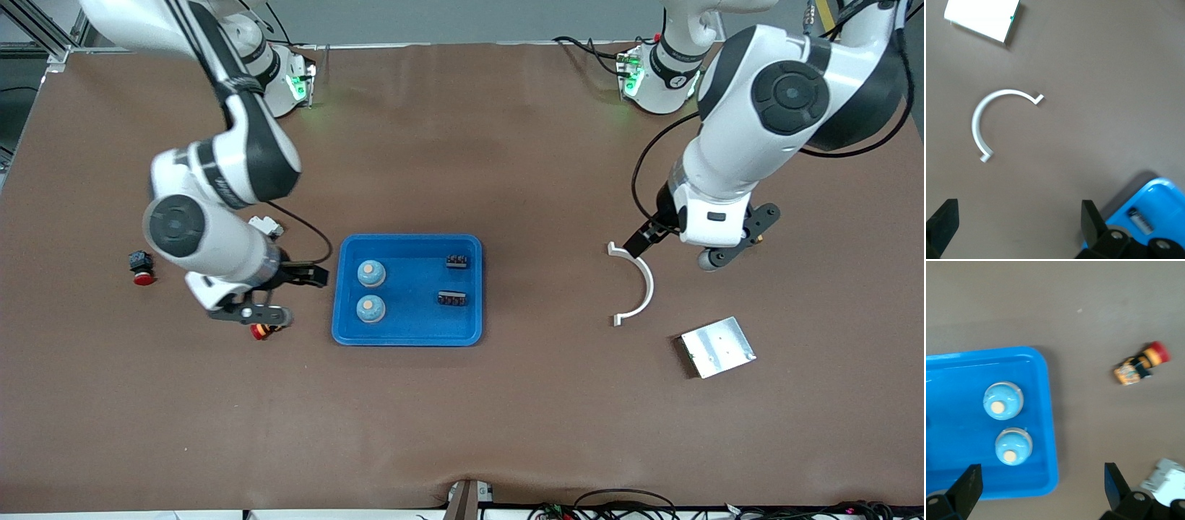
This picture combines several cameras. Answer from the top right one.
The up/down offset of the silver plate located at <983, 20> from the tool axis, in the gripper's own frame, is 26.1 centimeters up.
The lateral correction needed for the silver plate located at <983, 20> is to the left.
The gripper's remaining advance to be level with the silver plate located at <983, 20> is 27.1 centimeters.
